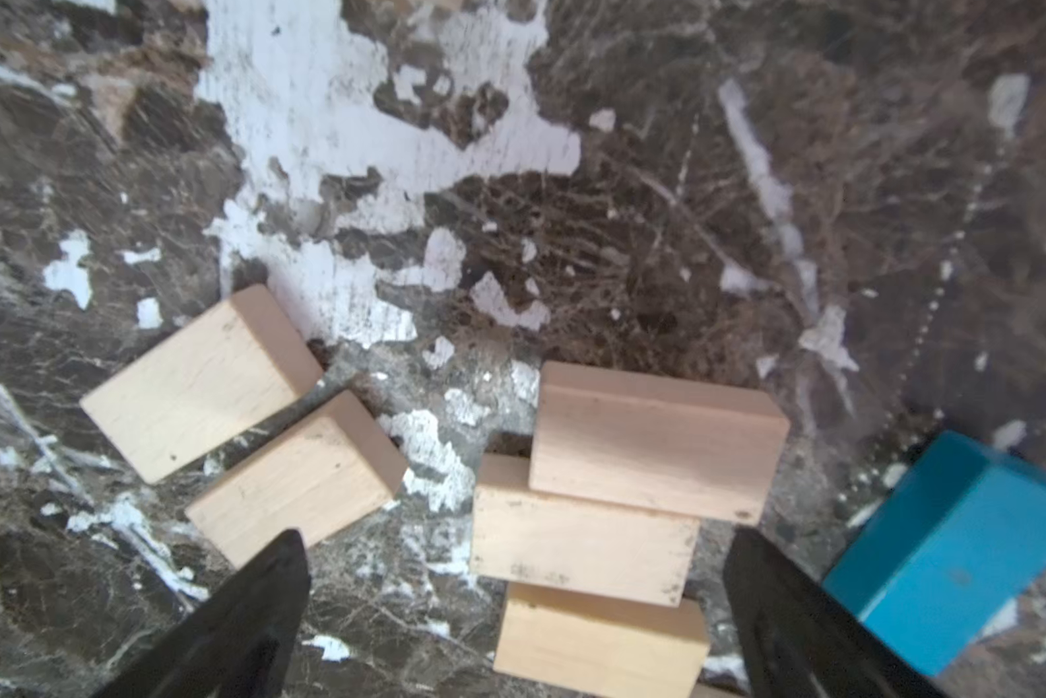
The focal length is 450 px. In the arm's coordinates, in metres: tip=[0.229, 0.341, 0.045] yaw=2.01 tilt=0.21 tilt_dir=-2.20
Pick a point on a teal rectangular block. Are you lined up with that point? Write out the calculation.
Teal rectangular block: pixel (975, 520)
Going straight down, the gripper lands at: (527, 483)
Error right in the picture ≈ 0.109 m
Error up in the picture ≈ 0.000 m
Picture right, in the arm's axes = (cos(yaw), sin(yaw)) = (cos(2.01), sin(2.01)) = (-0.425, 0.905)
Picture up, in the arm's axes = (-sin(yaw), cos(yaw)) = (-0.905, -0.425)
Move = error right × picture right + error up × picture up = 0.109 × (-0.425, 0.905) + 0.000 × (-0.905, -0.425) = (-0.046, 0.099) m
Goal = tip + move = (0.229, 0.341) + (-0.046, 0.099) = (0.183, 0.440) m
Distance to move = √((-0.046)² + 0.099²) = 0.109 m
Lined up (within 0.02 m)? 0.109 ≥ 0.02, so no
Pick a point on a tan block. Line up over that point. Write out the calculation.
Tan block: pixel (236, 366)
Going straight down, the gripper lands at: (527, 483)
Error right in the picture ≈ -0.075 m
Error up in the picture ≈ 0.029 m
Picture right, in the arm's axes = (cos(yaw), sin(yaw)) = (cos(2.01), sin(2.01)) = (-0.425, 0.905)
Picture up, in the arm's axes = (-sin(yaw), cos(yaw)) = (-0.905, -0.425)
Move = error right × picture right + error up × picture up = -0.075 × (-0.425, 0.905) + 0.029 × (-0.905, -0.425) = (0.006, -0.080) m
Goal = tip + move = (0.229, 0.341) + (0.006, -0.080) = (0.235, 0.261) m
Distance to move = √(0.006² + (-0.080)²) = 0.080 m
Lined up to begin with (within 0.02 m)? 0.080 ≥ 0.02, so no
